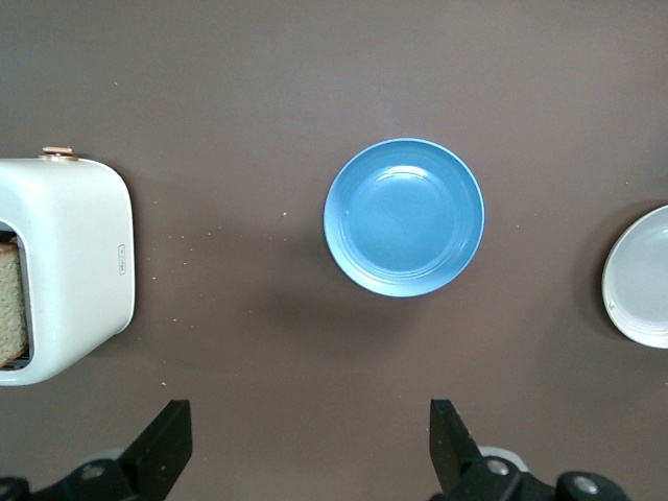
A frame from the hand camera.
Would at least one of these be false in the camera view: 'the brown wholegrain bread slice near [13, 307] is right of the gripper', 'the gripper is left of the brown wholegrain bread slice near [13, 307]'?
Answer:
yes
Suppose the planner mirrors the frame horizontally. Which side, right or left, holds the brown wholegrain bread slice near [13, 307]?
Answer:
right
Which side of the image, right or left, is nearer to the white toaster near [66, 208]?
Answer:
left
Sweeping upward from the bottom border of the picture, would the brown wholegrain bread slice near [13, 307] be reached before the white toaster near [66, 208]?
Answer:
yes
